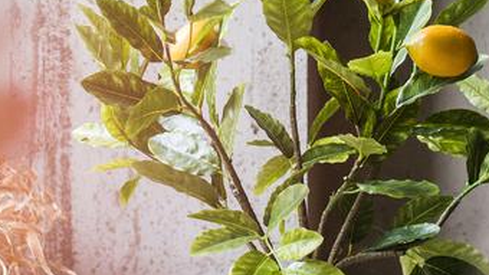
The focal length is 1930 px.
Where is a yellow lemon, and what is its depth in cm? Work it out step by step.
Location: (443, 51)
Edges: (406, 46), (476, 56)
Size in the image = √((476 − 406)² + (56 − 46)²) = 71 px
Physical size ≈ 6.4 cm
Distance from the camera = focal length × physical size / size in the image = 1930 × 6.4 / 71 = 174.0 cm
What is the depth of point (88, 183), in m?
2.277
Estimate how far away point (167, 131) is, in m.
1.791
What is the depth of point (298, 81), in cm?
225.1
